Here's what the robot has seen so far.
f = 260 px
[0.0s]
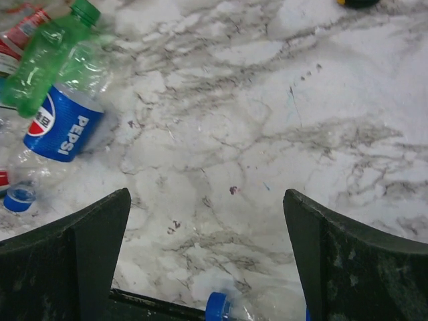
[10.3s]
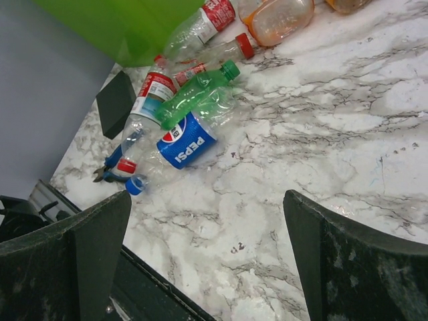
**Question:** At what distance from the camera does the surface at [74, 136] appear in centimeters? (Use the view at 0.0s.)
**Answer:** 30.7 centimetres

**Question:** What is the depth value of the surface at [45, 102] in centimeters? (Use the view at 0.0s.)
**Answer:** 29.2 centimetres

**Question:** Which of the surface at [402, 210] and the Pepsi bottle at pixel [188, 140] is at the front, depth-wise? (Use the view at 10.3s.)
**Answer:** the surface at [402, 210]

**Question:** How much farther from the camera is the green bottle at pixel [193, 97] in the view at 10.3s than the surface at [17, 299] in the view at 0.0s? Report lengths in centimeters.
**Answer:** 35.4 centimetres

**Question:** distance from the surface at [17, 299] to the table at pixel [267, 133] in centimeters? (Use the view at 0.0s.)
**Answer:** 24.4 centimetres

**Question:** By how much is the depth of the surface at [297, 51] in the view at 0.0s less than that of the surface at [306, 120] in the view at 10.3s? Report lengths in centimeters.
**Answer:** 8.8 centimetres

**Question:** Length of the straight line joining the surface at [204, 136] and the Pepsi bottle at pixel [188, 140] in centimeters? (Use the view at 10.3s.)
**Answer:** 2.5 centimetres

